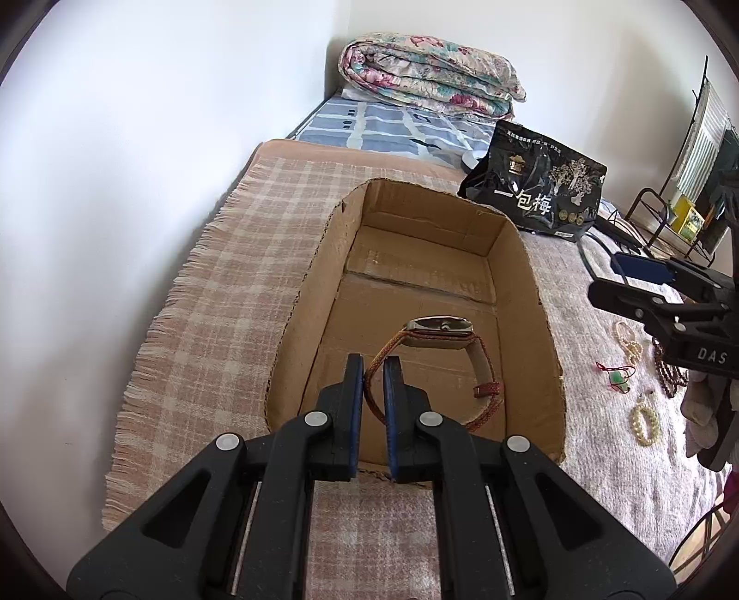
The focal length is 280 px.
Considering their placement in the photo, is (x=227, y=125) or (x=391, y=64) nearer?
(x=227, y=125)

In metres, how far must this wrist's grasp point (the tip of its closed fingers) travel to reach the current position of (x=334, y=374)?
0.079

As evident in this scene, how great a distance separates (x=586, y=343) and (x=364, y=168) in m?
0.410

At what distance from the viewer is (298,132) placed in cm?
59.5

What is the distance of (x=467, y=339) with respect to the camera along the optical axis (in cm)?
12.1

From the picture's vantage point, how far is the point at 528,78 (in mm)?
1071

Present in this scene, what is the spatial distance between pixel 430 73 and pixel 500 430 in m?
1.128

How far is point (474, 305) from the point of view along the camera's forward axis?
26.3 cm

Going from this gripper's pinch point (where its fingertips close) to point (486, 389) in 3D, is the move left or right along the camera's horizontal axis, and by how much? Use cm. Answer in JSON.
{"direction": "right", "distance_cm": 5.1}

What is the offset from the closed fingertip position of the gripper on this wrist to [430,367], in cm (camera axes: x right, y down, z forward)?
(4.8, 2.6, 8.5)

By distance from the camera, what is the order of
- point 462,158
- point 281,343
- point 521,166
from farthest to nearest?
point 462,158 > point 521,166 > point 281,343

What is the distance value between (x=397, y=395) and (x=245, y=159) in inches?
17.58

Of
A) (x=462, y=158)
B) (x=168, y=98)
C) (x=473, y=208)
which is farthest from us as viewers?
(x=462, y=158)

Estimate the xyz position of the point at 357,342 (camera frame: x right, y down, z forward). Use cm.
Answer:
(-1.0, 4.1, 22.2)

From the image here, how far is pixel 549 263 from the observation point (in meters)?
0.343

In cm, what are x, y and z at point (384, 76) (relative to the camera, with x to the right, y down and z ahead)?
(5.2, -78.4, 82.0)

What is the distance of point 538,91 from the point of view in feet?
3.675

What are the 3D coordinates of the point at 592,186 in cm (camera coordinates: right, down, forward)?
(36.1, -17.1, 33.4)

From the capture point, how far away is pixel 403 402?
0.282ft

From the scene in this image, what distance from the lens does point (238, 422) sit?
0.550ft

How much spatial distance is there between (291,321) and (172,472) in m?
0.147

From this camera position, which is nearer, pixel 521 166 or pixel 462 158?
pixel 521 166

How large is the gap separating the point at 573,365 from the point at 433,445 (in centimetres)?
25.7

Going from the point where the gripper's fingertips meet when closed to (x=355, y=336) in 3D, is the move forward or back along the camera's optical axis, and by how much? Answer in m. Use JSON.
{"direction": "forward", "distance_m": 0.095}

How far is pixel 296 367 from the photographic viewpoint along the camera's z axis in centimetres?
16.3

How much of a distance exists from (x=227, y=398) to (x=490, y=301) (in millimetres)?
252

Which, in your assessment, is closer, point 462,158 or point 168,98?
point 168,98
